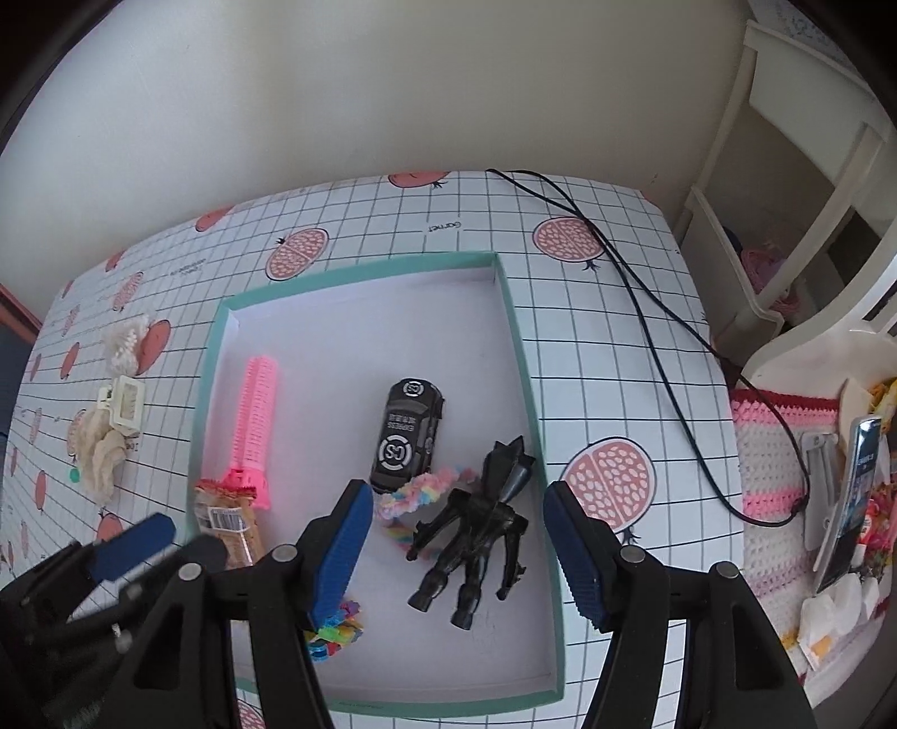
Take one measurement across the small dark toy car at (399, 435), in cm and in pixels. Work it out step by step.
Physical size ≈ 3.0 cm
Edge pixels: (381, 431), (433, 443)
Size in pixels = √((433 − 381)² + (443 − 431)²) = 53 px
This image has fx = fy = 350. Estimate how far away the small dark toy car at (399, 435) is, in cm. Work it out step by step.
Depth = focal length × physical size / size in pixels = 350 × 3.0 / 53 = 19.8 cm
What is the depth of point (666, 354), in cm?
23.2
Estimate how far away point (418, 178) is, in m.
0.324
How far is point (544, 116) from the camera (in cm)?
29.3
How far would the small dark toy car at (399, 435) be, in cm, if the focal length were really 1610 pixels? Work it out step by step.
Depth = focal length × physical size / size in pixels = 1610 × 3.0 / 53 = 91.1 cm
